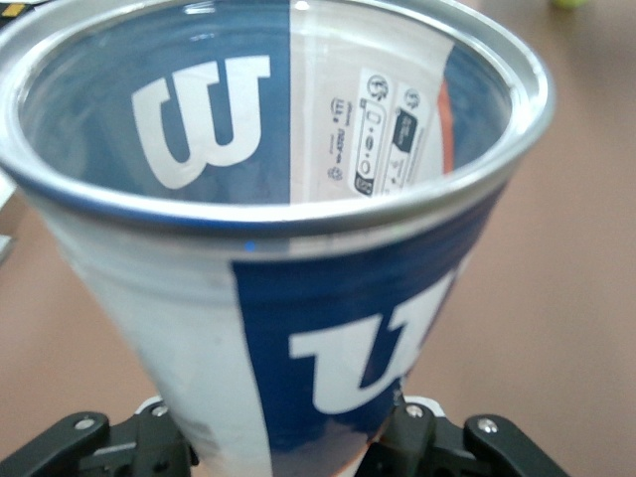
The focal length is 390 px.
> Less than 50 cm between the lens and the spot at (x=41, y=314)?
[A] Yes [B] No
A
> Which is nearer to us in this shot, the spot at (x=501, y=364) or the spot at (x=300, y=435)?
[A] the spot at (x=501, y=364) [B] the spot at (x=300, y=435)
B
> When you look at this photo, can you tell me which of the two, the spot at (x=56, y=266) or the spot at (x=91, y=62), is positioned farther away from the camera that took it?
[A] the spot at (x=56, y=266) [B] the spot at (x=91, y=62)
A
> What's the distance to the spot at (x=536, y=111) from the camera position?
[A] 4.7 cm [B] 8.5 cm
B
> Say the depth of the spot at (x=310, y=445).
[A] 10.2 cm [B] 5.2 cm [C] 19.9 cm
A
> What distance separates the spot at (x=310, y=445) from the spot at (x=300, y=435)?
0.8 cm
